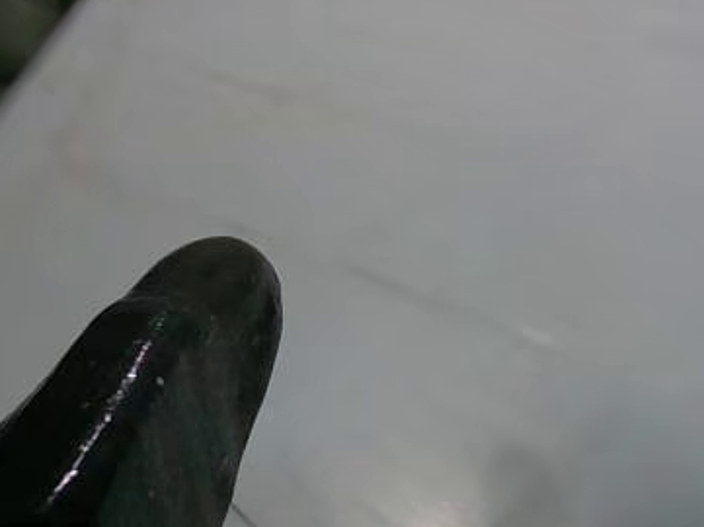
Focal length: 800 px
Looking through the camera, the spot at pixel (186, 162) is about 33.7 cm away.
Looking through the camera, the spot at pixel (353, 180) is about 32.4 cm away.
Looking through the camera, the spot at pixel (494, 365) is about 22.5 cm away.
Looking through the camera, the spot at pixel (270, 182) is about 32.1 cm away.
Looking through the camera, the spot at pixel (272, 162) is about 33.8 cm away.
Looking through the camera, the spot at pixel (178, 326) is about 7.9 cm away.
